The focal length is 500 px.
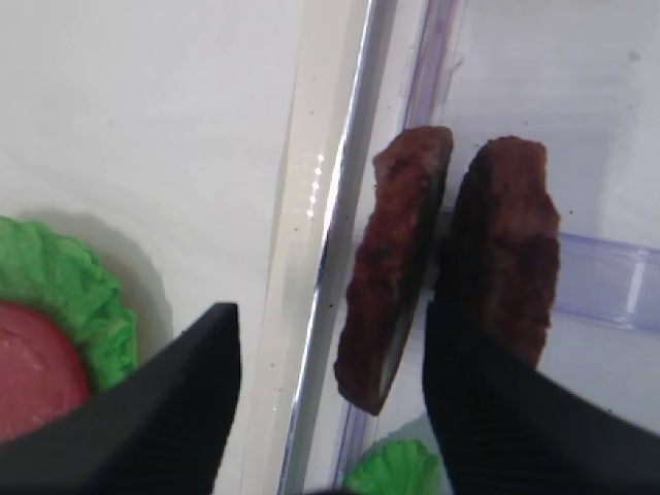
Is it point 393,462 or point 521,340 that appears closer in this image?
point 521,340

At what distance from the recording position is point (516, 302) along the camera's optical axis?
11.6cm

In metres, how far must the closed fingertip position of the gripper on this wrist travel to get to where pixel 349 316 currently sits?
0.007

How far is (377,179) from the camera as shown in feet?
0.415

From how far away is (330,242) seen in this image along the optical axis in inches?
8.43

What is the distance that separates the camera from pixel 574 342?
21.1 cm

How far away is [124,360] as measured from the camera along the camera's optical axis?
201 millimetres

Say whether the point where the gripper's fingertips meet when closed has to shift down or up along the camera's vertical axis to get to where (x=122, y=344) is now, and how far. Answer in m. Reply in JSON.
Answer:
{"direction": "down", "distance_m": 0.020}

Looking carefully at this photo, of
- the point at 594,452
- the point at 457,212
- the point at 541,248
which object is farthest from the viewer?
the point at 457,212

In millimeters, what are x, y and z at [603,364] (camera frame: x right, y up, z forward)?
(113, -55, 211)

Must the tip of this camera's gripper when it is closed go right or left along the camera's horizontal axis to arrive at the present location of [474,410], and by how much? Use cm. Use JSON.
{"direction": "right", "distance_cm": 2.5}

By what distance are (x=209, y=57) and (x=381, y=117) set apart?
0.074 meters

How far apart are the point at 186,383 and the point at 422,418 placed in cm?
16.4

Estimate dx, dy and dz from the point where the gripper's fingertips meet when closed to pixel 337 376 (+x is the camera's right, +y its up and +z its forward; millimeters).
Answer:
(2, -14, 13)

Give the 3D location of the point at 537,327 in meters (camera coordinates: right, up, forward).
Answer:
(0.046, -0.022, 0.115)

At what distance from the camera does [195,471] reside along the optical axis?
0.290ft

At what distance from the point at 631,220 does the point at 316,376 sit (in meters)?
0.146

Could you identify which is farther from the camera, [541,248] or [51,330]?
[51,330]

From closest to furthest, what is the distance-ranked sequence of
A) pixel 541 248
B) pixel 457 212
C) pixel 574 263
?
pixel 541 248 → pixel 457 212 → pixel 574 263

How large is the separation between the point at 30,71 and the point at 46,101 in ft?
0.046

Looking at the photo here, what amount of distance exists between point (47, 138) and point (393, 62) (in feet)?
0.495

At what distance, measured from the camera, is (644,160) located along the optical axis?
19.9 cm

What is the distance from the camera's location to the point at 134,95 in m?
0.213

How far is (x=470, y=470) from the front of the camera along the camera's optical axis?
0.292 feet

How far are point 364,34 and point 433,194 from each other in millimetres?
95

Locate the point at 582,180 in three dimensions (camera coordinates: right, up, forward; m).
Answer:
(0.099, 0.020, 0.202)

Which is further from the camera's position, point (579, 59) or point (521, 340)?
point (579, 59)
